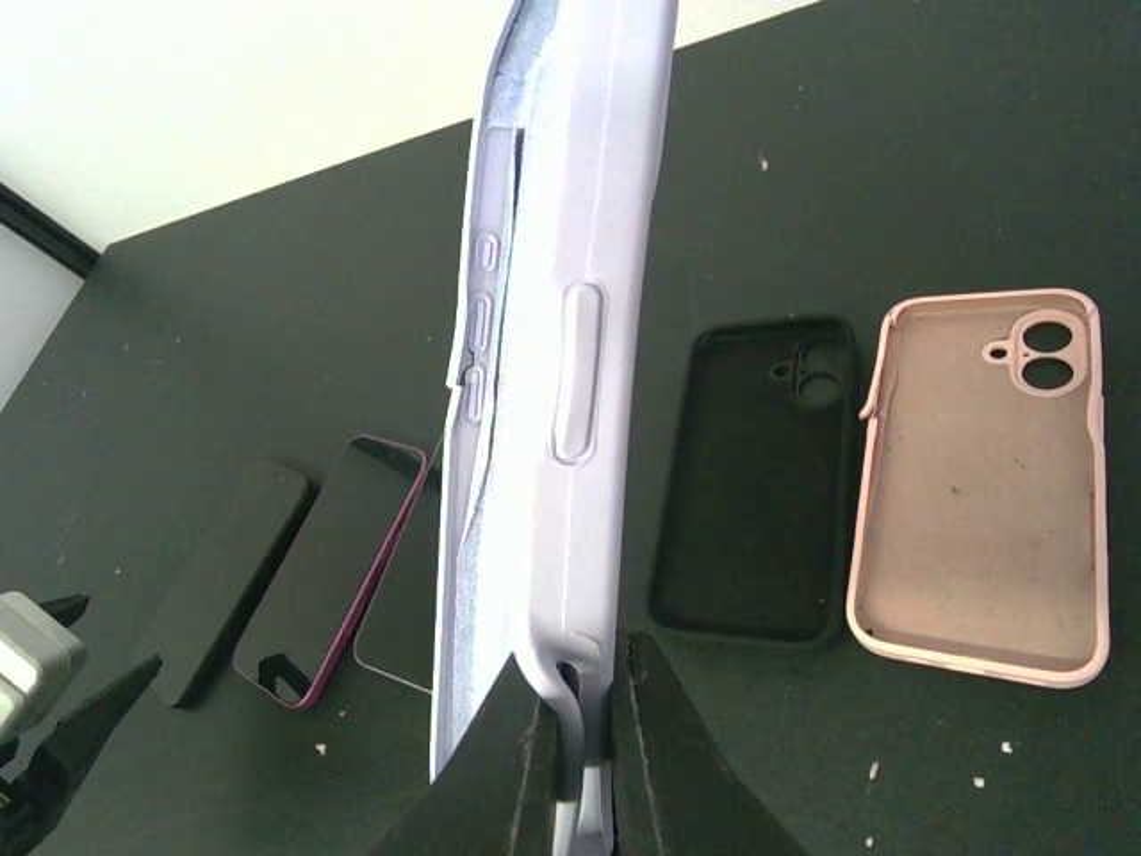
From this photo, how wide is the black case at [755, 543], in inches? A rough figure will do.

Approximately 3 in.

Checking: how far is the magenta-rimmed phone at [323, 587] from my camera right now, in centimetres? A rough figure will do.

Approximately 37 cm.

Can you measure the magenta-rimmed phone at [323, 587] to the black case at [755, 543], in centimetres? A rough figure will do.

Approximately 23 cm.

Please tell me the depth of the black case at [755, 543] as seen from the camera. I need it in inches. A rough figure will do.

Approximately 11 in.

